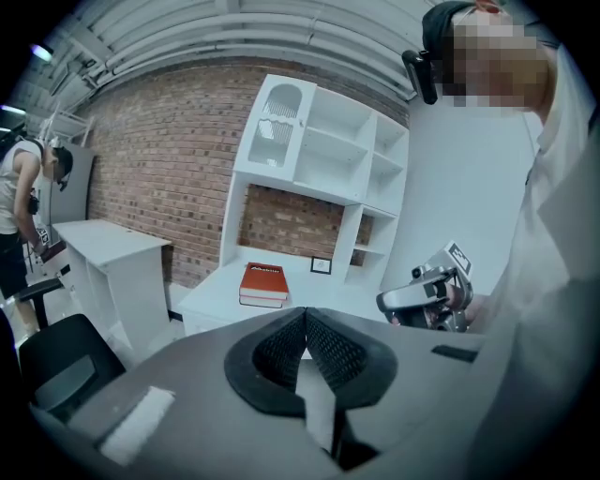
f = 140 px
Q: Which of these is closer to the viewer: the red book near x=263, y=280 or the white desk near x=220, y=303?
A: the white desk
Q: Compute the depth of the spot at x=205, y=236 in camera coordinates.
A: approximately 937 mm
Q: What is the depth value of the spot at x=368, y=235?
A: approximately 1089 mm
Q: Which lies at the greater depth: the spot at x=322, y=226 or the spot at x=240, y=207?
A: the spot at x=322, y=226
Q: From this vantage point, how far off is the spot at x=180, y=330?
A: approximately 864 mm
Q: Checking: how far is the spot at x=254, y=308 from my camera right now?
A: approximately 452 mm
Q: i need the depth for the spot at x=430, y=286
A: approximately 139 mm
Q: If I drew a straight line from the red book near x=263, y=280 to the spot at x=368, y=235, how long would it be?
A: approximately 912 mm
